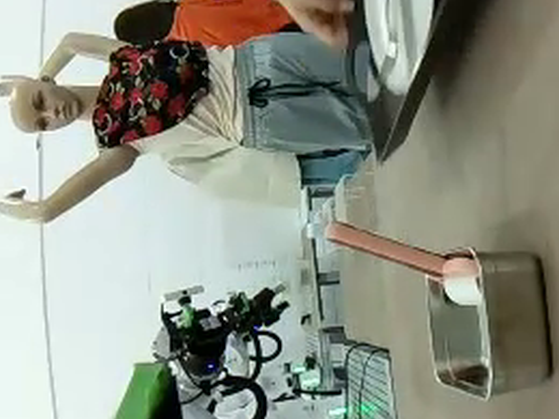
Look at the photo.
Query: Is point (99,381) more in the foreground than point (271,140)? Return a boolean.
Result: False
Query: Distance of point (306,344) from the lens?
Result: Approximately 4.67 meters
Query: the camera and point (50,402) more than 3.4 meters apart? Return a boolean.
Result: True
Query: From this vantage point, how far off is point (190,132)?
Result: Approximately 2.14 meters
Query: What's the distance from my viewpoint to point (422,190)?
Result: Approximately 0.96 meters
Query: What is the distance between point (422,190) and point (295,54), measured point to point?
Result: Approximately 1.10 meters
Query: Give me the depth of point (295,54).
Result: Approximately 1.98 meters
